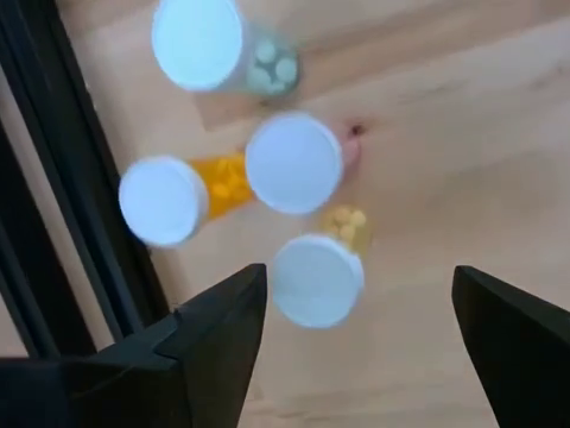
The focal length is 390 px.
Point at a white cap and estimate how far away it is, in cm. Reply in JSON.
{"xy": [162, 188], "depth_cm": 10.8}
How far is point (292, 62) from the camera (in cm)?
15.0
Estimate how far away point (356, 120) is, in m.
0.152
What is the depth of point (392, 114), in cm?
14.9
